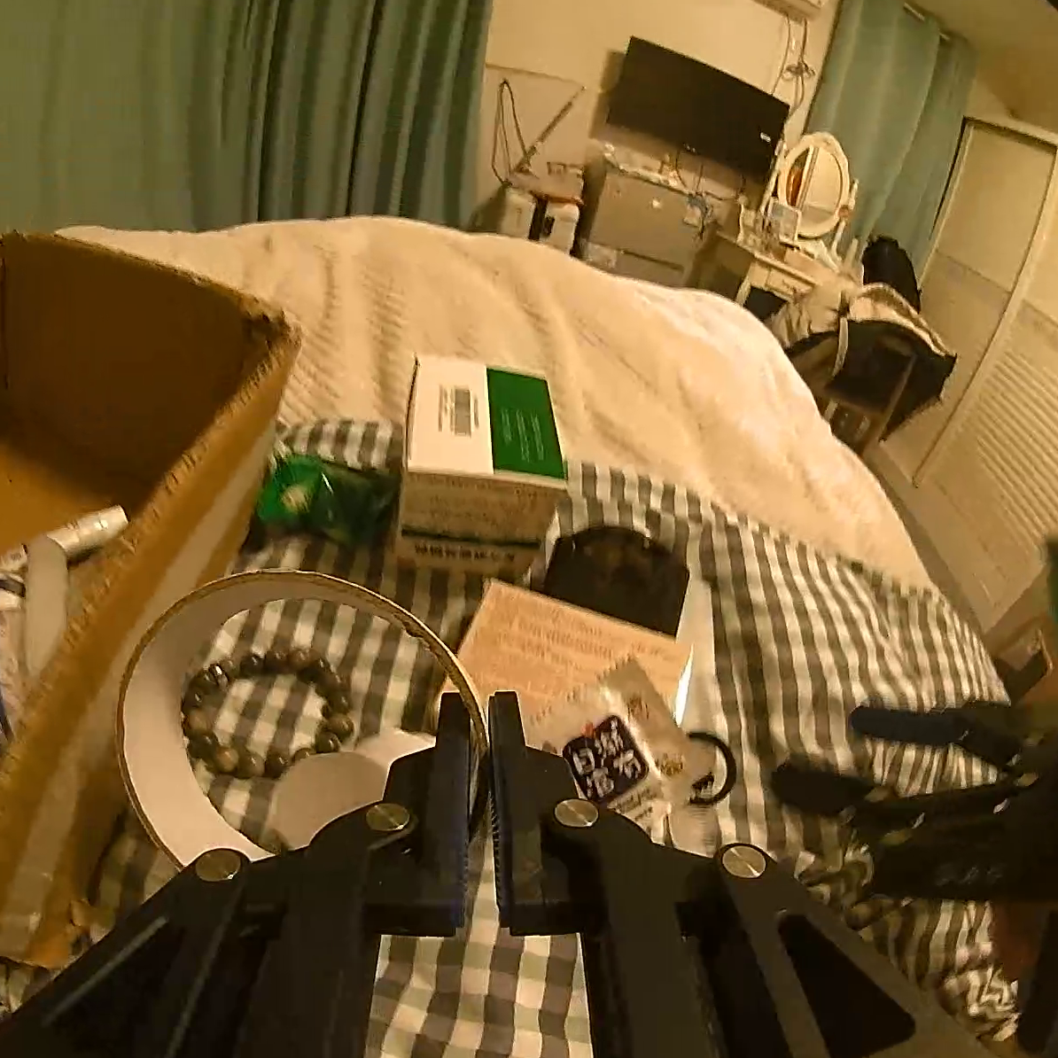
Tip to tip, the cardboard box at <486, 473> measures about 4.3 in.
Of the pair the green packet at <308, 493> and the cardboard box at <486, 473>, the one farther out is the green packet.
The white tape roll at <181, 821> lies at roughly 4.9 in from the camera.
From the image, the width of the cardboard box at <486, 473> is estimated at 2.9 in.
The 3D distance between the green packet at <308, 493> and the cardboard box at <486, 473> comes to 4.2 in.
